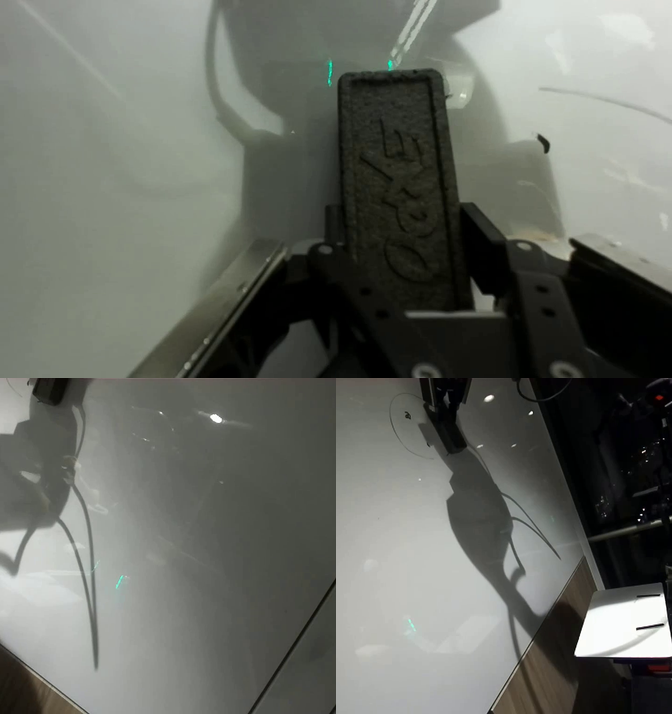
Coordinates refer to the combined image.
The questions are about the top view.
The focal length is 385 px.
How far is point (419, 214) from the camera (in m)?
0.158
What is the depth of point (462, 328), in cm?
9.2
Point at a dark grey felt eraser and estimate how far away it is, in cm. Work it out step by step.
Position in the image: (398, 168)
Edges: (340, 200), (456, 184)
Apparent size = √((456 - 340)² + (200 - 184)²) = 117 px
Physical size ≈ 4.8 cm
Depth = focal length × physical size / apparent size = 385 × 4.8 / 117 = 15.8 cm
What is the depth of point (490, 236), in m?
0.135
